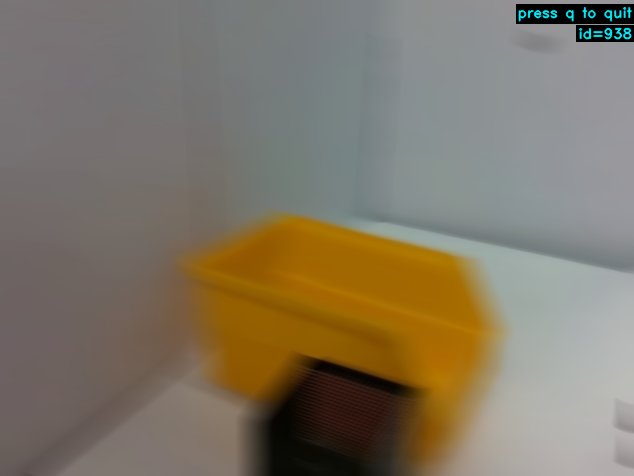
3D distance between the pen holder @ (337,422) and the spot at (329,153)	416 millimetres
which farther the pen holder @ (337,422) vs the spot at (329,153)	The spot at (329,153)
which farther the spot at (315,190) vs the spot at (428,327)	The spot at (315,190)
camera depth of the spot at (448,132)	824 millimetres
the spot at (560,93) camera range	753 millimetres
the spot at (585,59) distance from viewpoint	729 millimetres
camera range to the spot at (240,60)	537 millimetres
